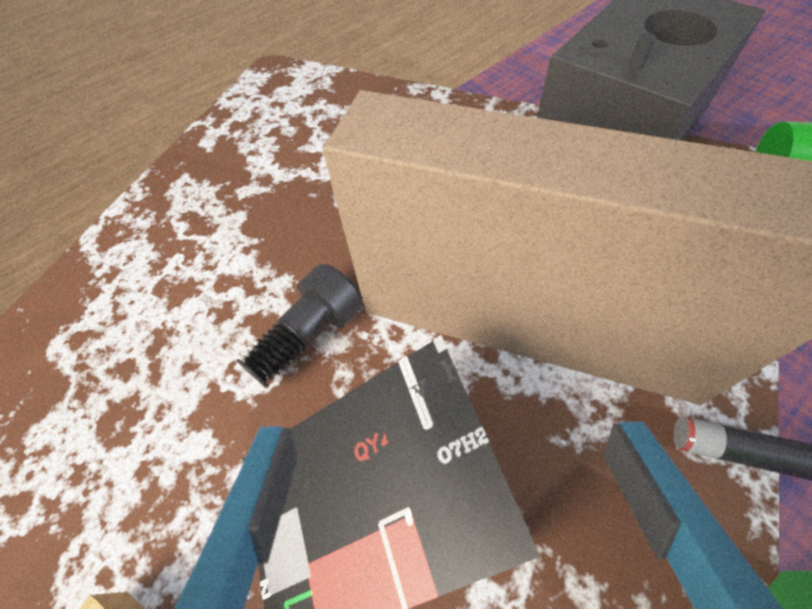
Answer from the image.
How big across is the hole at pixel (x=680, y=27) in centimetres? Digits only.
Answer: 4
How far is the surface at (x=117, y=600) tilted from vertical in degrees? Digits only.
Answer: 0
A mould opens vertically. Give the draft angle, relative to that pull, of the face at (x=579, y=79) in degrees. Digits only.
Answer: 0
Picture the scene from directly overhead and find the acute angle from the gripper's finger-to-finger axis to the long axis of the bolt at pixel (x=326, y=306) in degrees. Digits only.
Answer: 51
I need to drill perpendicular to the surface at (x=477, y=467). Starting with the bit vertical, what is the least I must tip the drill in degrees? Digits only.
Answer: 30
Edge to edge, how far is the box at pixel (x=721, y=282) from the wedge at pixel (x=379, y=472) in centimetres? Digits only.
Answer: 3
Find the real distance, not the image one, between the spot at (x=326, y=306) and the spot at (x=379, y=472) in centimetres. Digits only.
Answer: 8
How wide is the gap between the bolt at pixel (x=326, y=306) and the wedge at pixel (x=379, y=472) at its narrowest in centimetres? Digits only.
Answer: 2
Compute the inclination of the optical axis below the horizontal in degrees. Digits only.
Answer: 59
